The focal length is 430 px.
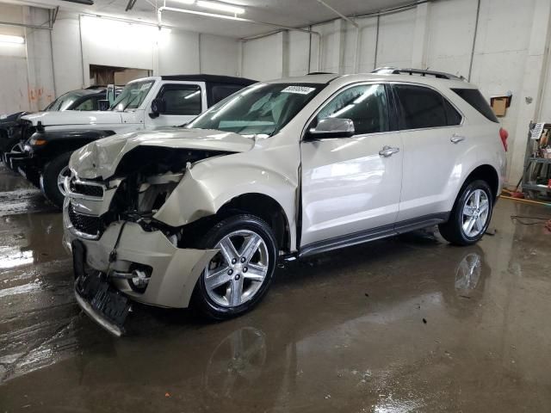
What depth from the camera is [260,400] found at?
7.08 ft

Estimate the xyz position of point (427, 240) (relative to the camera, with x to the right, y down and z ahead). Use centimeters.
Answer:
(175, 39, 496)

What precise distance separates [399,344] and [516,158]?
715cm

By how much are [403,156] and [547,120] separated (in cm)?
597

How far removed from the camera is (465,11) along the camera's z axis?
9.17 metres

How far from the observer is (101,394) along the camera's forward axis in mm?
2170

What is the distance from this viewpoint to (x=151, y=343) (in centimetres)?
266

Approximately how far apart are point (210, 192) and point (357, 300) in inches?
59.9

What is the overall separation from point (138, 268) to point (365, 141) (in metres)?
2.00

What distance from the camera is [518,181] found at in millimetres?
8320

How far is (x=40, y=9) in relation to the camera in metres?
12.3

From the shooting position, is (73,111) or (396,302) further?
(73,111)

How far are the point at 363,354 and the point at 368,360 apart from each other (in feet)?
0.22

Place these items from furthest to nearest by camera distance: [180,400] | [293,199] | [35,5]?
[35,5], [293,199], [180,400]

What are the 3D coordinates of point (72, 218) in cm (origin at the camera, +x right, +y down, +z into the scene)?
(-142, 8, 302)

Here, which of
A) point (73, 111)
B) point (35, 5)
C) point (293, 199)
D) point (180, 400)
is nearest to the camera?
point (180, 400)

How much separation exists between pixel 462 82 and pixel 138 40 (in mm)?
12136

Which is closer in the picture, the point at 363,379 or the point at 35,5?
the point at 363,379

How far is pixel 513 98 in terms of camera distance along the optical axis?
334 inches

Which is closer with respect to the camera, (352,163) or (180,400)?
(180,400)

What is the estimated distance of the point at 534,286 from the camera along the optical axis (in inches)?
147

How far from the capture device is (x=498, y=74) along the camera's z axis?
8.66 m

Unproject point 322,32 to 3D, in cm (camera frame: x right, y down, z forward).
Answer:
(140, -520, 1283)
